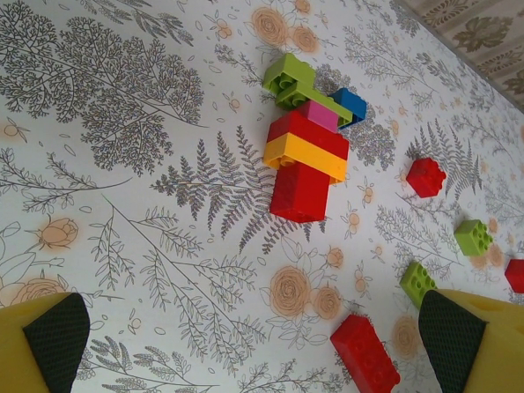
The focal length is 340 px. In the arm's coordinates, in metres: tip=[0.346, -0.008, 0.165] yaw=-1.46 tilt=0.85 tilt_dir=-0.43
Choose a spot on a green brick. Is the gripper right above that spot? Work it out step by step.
Green brick: at (472, 236)
Spot straight below the gripper: (133, 287)
Gap right in the picture ≈ 0.370 m
Gap up in the picture ≈ 0.041 m
Picture right, in the arm's axes = (cos(yaw), sin(yaw)) = (cos(-1.46), sin(-1.46)) = (0.111, -0.994)
Picture up, in the arm's axes = (-sin(yaw), cos(yaw)) = (0.994, 0.111)
Move = gap right × picture right + gap up × picture up = 0.370 × (0.111, -0.994) + 0.041 × (0.994, 0.111) = (0.082, -0.363) m
Goal = tip + move = (0.346, -0.008) + (0.082, -0.363) = (0.428, -0.371) m
Length of the move = √(0.082² + (-0.363)²) = 0.372 m
Lined up (within 0.02 m)? 0.372 ≥ 0.02, so no
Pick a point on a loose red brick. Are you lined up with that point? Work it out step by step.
Loose red brick: at (425, 177)
Spot straight below the gripper: (133, 287)
Gap right in the picture ≈ 0.291 m
Gap up in the picture ≈ 0.101 m
Picture right, in the arm's axes = (cos(yaw), sin(yaw)) = (cos(-1.46), sin(-1.46)) = (0.111, -0.994)
Picture up, in the arm's axes = (-sin(yaw), cos(yaw)) = (0.994, 0.111)
Move = gap right × picture right + gap up × picture up = 0.291 × (0.111, -0.994) + 0.101 × (0.994, 0.111) = (0.133, -0.278) m
Goal = tip + move = (0.346, -0.008) + (0.133, -0.278) = (0.479, -0.286) m
Length of the move = √(0.133² + (-0.278)²) = 0.308 m
Lined up (within 0.02 m)? 0.308 ≥ 0.02, so no
